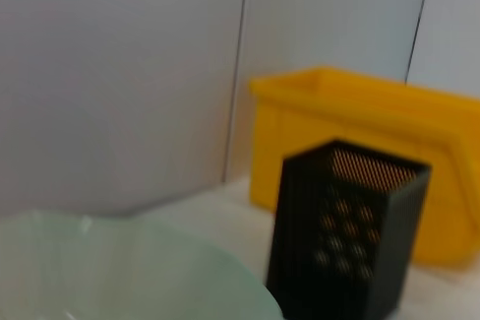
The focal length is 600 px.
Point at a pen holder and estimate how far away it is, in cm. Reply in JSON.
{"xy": [349, 239], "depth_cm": 34.7}
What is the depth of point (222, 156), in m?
0.584
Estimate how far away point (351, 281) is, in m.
0.352
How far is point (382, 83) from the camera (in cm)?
58.3
